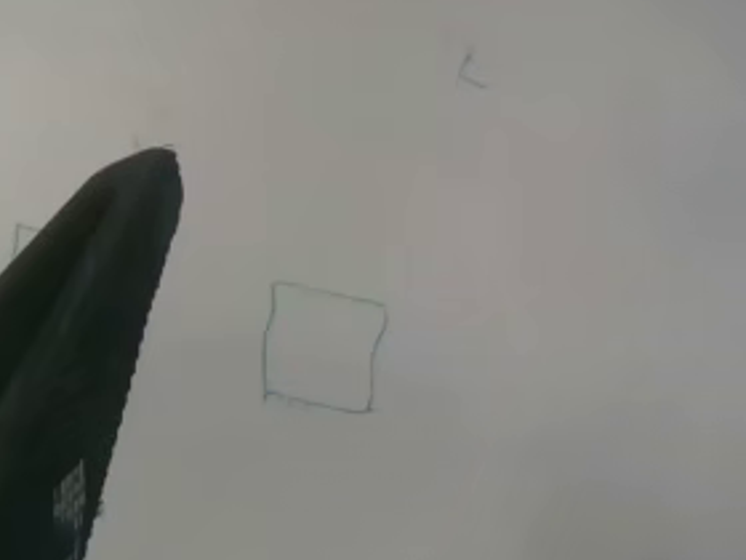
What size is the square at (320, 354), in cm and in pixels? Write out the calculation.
Actual size ~ 5.0 cm
Edge pixels: (312, 406), (331, 291)
Size in pixels = sqrt((331 - 312)**2 + (406 - 291)**2) = 117 px
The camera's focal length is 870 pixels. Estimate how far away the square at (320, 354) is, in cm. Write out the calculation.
Distance = focal length * actual size / size in pixels = 870 * 5.0 / 117 = 37.2 cm
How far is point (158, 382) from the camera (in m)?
0.36
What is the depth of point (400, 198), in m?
0.38
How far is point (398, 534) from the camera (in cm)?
36.3
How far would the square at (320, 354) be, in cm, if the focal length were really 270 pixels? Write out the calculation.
Distance = focal length * actual size / size in pixels = 270 * 5.0 / 117 = 11.5 cm
